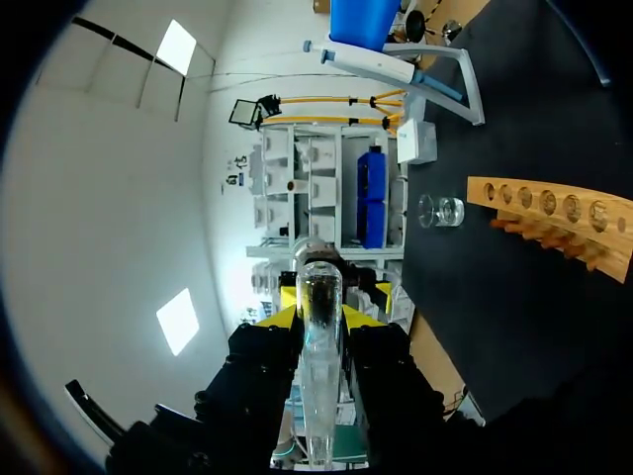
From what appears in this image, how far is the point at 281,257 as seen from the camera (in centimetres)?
192.4

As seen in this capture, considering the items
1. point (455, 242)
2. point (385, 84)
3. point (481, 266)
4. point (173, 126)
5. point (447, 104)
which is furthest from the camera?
point (385, 84)

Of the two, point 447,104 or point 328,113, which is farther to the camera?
point 328,113

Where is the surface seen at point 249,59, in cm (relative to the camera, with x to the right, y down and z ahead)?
(-94.9, -229.6, 195.8)

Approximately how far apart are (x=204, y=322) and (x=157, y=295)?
0.989 metres

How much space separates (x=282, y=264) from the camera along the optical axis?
2.194m

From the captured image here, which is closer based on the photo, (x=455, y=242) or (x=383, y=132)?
(x=455, y=242)

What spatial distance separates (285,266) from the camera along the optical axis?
7.145 ft

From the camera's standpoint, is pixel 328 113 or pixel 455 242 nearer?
pixel 455 242

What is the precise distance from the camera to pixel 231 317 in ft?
8.969

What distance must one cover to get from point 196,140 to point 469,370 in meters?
2.908

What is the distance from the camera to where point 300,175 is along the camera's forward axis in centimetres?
187.2

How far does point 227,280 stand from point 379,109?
273.9 cm

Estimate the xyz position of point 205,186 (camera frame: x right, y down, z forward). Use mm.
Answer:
(-1475, -579, 2334)

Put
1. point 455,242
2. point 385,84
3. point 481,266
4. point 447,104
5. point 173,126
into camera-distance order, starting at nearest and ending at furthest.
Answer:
point 447,104, point 481,266, point 455,242, point 173,126, point 385,84

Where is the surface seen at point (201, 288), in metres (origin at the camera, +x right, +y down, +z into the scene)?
(-1.541, 0.729, 2.308)

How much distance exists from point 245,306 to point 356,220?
1901 millimetres

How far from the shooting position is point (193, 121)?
1.908 metres

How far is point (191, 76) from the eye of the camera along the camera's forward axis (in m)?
1.602

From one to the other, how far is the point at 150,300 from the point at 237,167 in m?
1.766

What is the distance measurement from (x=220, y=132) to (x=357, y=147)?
5.583ft

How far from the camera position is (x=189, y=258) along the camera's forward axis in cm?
208.9

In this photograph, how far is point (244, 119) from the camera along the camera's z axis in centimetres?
144.8
